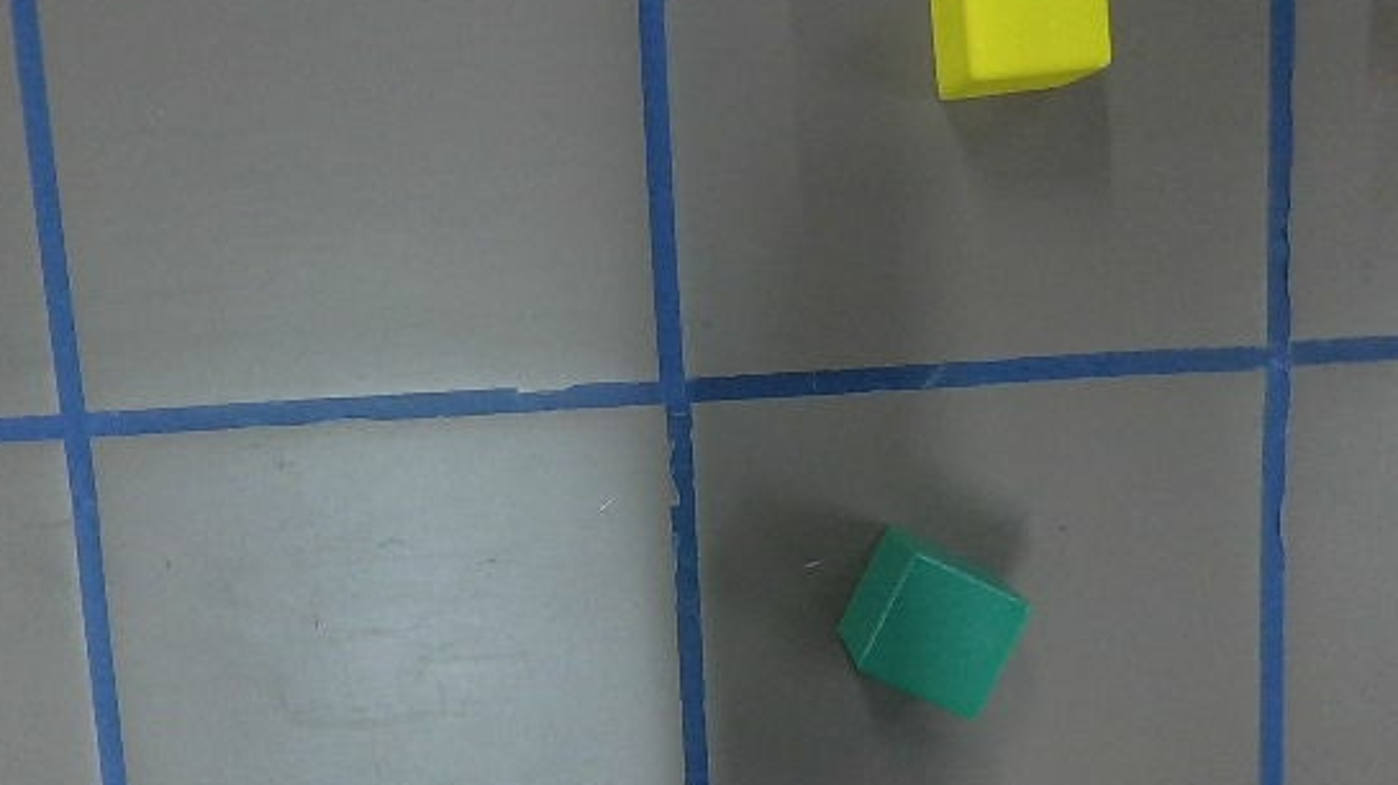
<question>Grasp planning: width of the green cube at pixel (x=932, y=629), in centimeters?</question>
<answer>About 5.9 cm.</answer>
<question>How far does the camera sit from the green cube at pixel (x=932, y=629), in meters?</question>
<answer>About 0.437 m.</answer>
